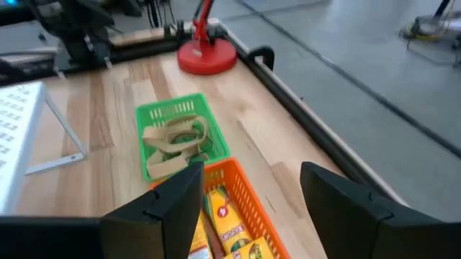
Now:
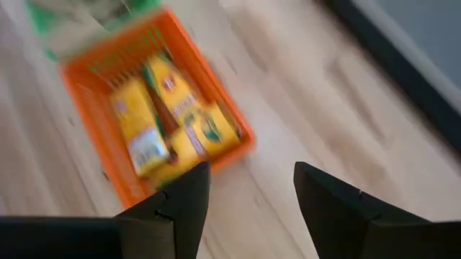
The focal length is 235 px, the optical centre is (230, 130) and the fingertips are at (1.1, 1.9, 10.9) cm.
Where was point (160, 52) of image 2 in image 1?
[220, 187]
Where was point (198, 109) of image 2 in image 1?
[245, 239]
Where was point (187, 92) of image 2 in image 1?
[237, 222]
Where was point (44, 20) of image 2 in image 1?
[148, 151]
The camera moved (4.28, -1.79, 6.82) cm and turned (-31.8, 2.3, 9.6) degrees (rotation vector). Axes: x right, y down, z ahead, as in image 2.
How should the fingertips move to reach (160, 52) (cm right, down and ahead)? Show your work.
Same point in image 1: (220, 187)
Lens distortion: small
Without the rotation = (220, 187) rotated by (31.8, -2.3, -9.6) degrees = (209, 55)
Disparity in x = 209 - 160 = 49 px
Pixels from centre = 209 - 230 = -21 px
Depth = (focal length * move right - pixels from centre * move ahead) / disparity = (235 * 4.28 - (-21) * 6.82) / 49 = (1005.8 - (-143.22)) / 49 = 1149.02 / 49 = 23.4 cm
Right of the camera = (x - centre x) * depth / focal length = (160 - 230) * 23.4 / 235 = -7.0 cm
Down from the camera = (y - centre y) * depth / focal length = (52 - 130) * 23.4 / 235 = -7.8 cm
From the fingertips = (right, down, depth) - fingertips = (-7.0, -7.8, 23.4) - (1.1, 1.9, 10.9) = (-8.1, -9.7, 12.5) cm
Is that point where the fingertips would close? no
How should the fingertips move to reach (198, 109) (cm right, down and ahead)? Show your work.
Same point in image 1: (245, 239)
Lens distortion: small
Without the rotation = (245, 239) rotated by (31.8, -2.3, -9.6) degrees = (240, 99)
Disparity in x = 240 - 198 = 42 px
Pixels from centre = 240 - 230 = 10 px
Depth = (focal length * move right - pixels from centre * move ahead) / disparity = (235 * 4.28 - 10 * 6.82) / 42 = (1005.8 - 68.2) / 42 = 937.6 / 42 = 22.3 cm
Right of the camera = (x - centre x) * depth / focal length = (198 - 230) * 22.3 / 235 = -3.0 cm
Down from the camera = (y - centre y) * depth / focal length = (109 - 130) * 22.3 / 235 = -2.0 cm
From the fingertips = (right, down, depth) - fingertips = (-3.0, -2.0, 22.3) - (1.1, 1.9, 10.9) = (-4.1, -3.9, 11.4) cm
Is that point where the fingertips would close? no
